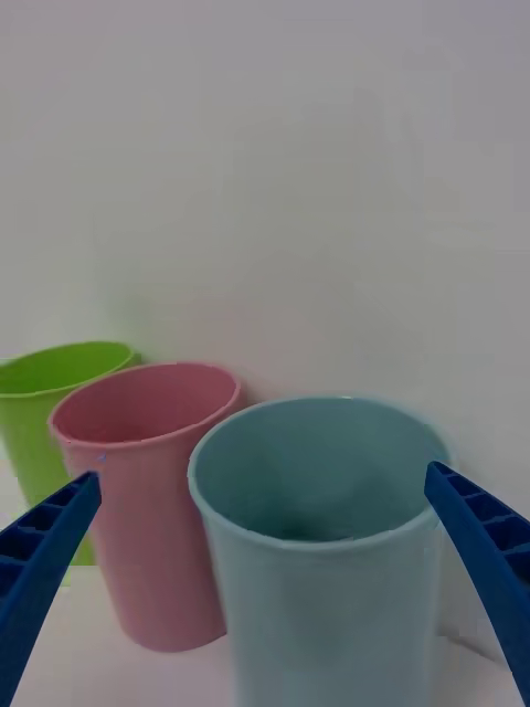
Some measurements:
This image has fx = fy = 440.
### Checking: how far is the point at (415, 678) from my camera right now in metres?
0.269 m.

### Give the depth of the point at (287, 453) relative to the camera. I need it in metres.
0.357 m.

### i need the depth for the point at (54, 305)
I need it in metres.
0.632 m.

